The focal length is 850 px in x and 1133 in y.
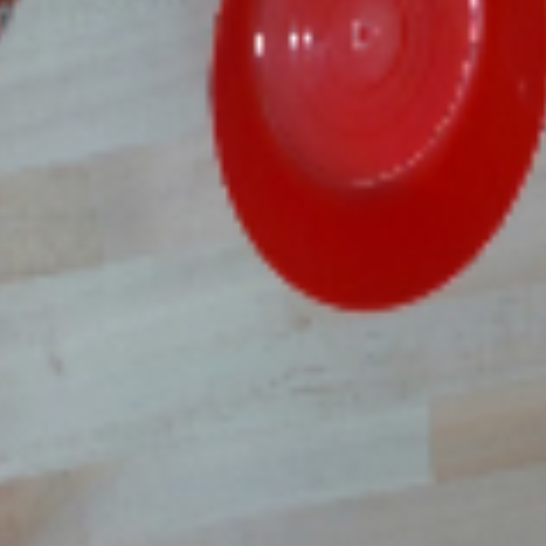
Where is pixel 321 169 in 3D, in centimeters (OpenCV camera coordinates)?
(1.9, -3.1, 34.5)

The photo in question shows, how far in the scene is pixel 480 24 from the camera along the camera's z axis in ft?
1.08

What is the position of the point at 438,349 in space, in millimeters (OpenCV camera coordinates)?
(73, 25, 377)

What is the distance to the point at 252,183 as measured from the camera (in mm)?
322

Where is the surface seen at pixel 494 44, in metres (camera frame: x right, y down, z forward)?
(0.082, -0.064, 0.326)

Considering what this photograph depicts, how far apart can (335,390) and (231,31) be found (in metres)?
0.14

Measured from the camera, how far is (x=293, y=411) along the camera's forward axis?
0.39 metres

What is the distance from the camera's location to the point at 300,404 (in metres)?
0.38

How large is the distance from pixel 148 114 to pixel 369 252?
0.314ft

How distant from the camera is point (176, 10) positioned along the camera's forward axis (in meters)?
0.32

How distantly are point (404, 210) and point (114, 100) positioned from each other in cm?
11.8

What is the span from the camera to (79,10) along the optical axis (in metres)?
0.32

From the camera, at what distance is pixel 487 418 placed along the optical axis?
1.282 feet

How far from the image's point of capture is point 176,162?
343 millimetres

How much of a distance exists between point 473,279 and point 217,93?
0.13 metres

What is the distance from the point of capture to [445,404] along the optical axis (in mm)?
387

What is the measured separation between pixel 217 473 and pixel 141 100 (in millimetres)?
138

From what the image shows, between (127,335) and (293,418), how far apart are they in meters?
0.08
